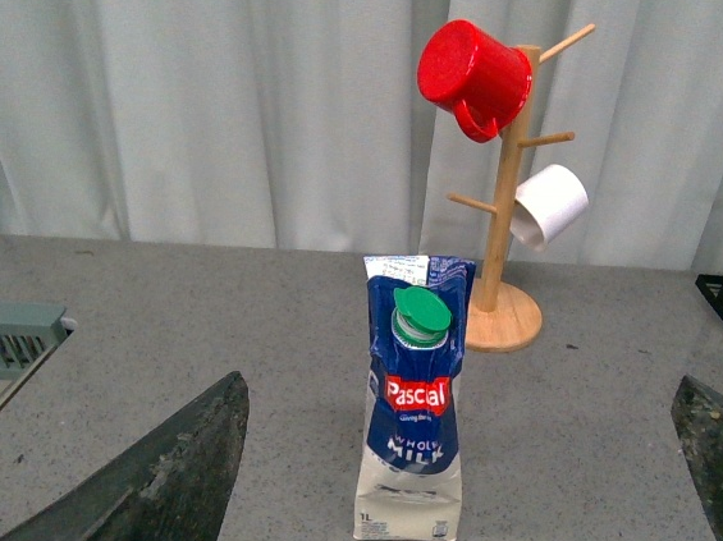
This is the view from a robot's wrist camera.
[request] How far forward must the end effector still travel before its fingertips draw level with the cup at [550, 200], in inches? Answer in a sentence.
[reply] The along-axis distance from the fingertips to the cup at [550, 200] works out to 16.3 in.
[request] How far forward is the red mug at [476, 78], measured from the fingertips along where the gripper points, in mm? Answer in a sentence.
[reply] To be level with the red mug at [476, 78], the gripper must still advance 337 mm.
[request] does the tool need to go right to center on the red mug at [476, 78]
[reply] Yep.
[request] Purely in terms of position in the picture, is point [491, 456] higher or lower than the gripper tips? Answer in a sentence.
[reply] Point [491, 456] is lower in the picture.
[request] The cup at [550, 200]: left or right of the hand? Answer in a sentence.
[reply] To center on the cup at [550, 200], the arm must translate right.
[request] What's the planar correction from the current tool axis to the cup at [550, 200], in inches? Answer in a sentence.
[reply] The in-plane displacement from the gripper axis to the cup at [550, 200] amounts to 5.2 in to the right and 4.1 in down.
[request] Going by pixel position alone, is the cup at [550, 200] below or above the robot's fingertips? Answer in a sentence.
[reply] In the image, the cup at [550, 200] is above the robot's fingertips.
